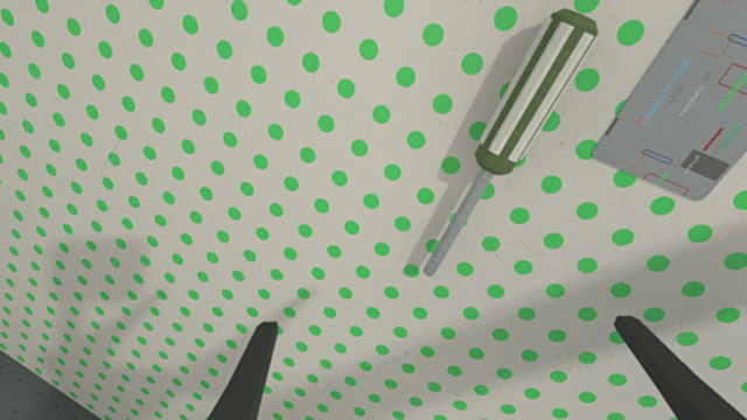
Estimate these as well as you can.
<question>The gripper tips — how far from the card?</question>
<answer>15.4 centimetres</answer>
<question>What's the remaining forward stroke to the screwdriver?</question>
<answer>9.5 centimetres</answer>
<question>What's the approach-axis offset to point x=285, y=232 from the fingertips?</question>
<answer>14.5 centimetres</answer>
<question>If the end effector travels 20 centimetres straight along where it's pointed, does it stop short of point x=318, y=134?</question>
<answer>no</answer>
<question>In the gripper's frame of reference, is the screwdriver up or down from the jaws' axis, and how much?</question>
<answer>2.7 centimetres up</answer>
